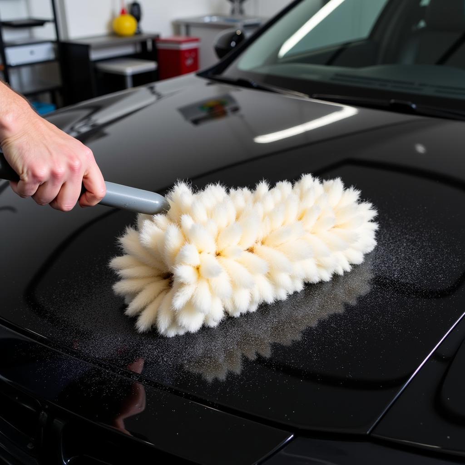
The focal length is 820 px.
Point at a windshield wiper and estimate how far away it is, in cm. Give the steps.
Pixel: (254, 85)
Endpoints: (205, 76), (308, 96)
Size in the image = √((308 - 205)² + (96 - 76)²) = 105 px
Real size ≈ 45.7 cm
Depth = focal length · real size / size in the image = 820 · 45.7 / 105 = 356.9 cm
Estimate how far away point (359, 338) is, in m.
2.625
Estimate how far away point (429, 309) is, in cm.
267.2
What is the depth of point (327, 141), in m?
3.175
